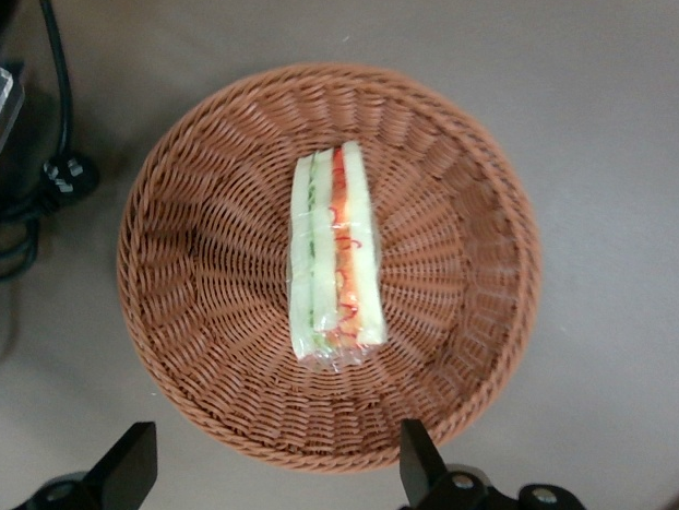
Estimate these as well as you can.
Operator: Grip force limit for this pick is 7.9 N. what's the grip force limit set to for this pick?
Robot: 7.9 N
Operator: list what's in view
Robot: woven basket, wrapped sandwich, black cable, gripper fingers, grey surface
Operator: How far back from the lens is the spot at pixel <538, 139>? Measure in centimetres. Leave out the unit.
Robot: 31.9
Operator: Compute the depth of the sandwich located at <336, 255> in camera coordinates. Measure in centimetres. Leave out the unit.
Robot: 24.0
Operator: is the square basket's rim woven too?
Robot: the basket is round, not square, but yes, its rim is woven
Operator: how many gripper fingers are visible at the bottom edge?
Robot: two
